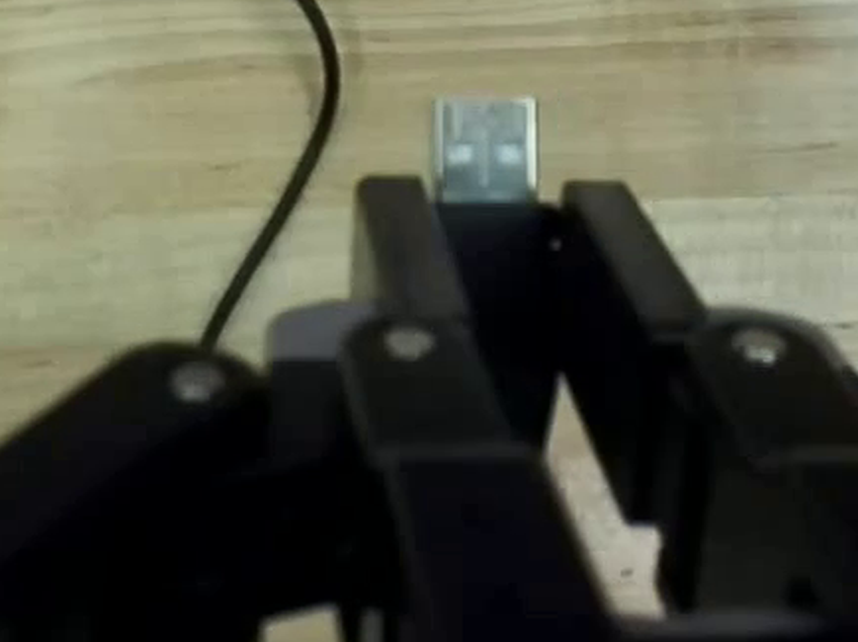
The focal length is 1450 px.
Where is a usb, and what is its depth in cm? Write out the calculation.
Pixel: (487, 147)
Edges: (431, 150), (536, 150)
Size in the image = 536 - 431 = 105 px
Real size ~ 1.2 cm
Distance from the camera = focal length * real size / size in the image = 1450 * 1.2 / 105 = 16.6 cm
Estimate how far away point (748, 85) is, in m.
0.29
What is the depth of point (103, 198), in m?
0.29
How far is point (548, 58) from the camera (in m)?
0.29
